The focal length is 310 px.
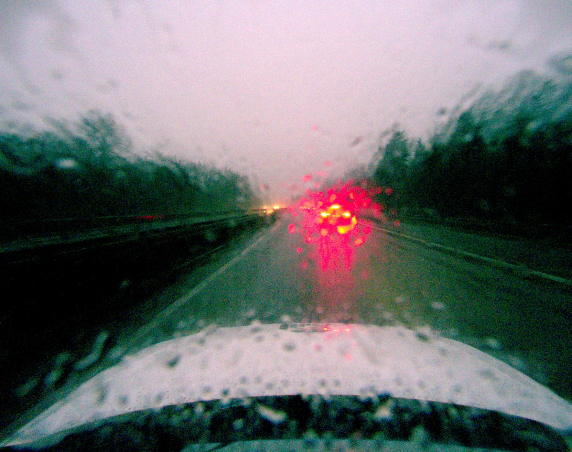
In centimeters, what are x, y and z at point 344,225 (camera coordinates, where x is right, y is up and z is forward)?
(332, 8, 1792)

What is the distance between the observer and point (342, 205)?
58.6 ft

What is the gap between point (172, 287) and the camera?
649 centimetres

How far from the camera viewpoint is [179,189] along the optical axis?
11382 mm

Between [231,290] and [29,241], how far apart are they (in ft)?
10.9

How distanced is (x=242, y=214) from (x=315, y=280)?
16426mm

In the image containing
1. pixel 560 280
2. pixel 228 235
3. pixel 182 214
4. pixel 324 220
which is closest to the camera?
pixel 560 280

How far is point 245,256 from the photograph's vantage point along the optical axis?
1054 cm

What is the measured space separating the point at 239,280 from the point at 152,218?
3440mm

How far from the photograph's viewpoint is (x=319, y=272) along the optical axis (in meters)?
7.39

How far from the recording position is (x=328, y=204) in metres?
18.1

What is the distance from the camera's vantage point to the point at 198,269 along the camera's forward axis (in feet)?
27.2

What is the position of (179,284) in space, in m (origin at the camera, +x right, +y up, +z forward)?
(-2.19, -1.16, 6.62)

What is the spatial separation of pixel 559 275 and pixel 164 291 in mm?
8146

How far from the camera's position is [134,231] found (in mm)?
8088

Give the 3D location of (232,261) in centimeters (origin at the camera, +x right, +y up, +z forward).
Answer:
(-156, -98, 919)

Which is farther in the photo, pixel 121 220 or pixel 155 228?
pixel 155 228

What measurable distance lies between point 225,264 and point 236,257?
1161 millimetres

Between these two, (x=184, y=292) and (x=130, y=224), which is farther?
(x=130, y=224)

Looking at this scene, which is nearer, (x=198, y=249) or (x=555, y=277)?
(x=555, y=277)

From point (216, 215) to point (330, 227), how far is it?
21.0 ft

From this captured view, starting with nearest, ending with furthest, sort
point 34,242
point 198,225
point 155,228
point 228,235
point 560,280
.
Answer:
1. point 34,242
2. point 560,280
3. point 155,228
4. point 198,225
5. point 228,235

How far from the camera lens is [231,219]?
1847 centimetres
